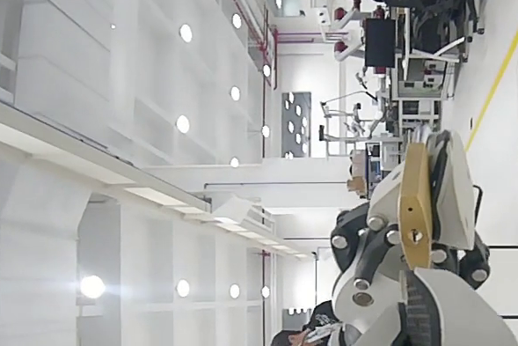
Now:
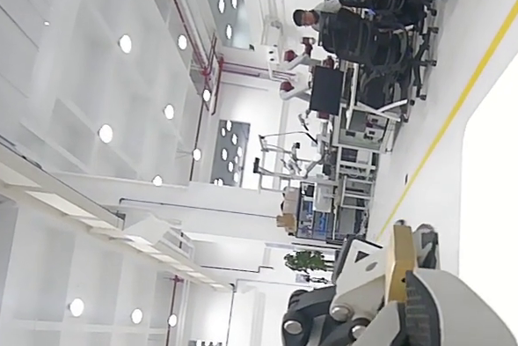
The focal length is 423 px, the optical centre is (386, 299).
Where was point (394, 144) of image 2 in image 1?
[455, 88]
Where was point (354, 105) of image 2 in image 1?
[410, 53]
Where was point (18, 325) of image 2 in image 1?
[136, 309]
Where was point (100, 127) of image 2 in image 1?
[177, 118]
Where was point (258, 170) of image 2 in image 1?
[323, 137]
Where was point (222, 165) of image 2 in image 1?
[291, 138]
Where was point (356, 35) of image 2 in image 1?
out of view
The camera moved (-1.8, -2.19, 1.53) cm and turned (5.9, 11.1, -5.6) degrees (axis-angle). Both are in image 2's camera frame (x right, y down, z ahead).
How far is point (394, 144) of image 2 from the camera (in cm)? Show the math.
Same point in image 1: (455, 88)
Lens distortion: small
Without the rotation = (455, 88) rotated by (-5.9, -11.1, 5.6) degrees = (388, 146)
Parallax in x = 388 - 394 = -6 px, too small to triangulate
Estimated depth ≈ 494.3 cm
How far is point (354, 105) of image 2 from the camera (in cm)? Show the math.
Same point in image 1: (410, 53)
Lens distortion: small
Without the rotation = (410, 53) rotated by (-5.9, -11.1, 5.6) degrees = (349, 107)
Parallax in x = 349 - 354 = -5 px, too small to triangulate
Estimated depth ≈ 429.5 cm
